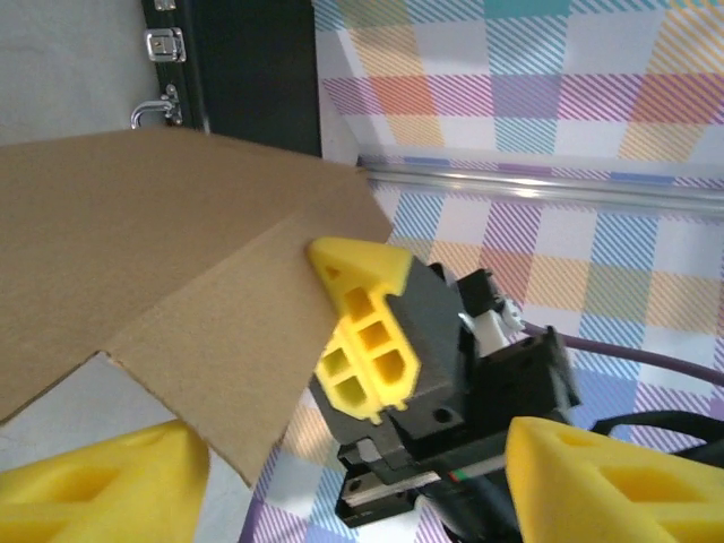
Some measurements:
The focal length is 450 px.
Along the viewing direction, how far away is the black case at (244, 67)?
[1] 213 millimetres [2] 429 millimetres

2

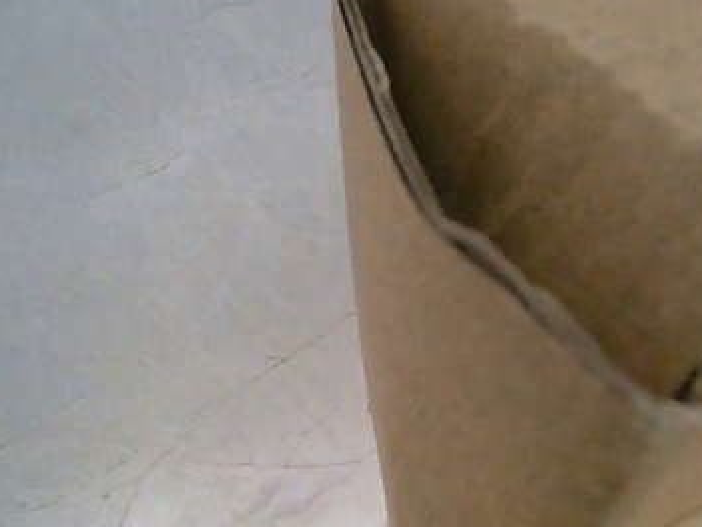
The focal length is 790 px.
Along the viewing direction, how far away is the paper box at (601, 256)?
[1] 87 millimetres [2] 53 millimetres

2

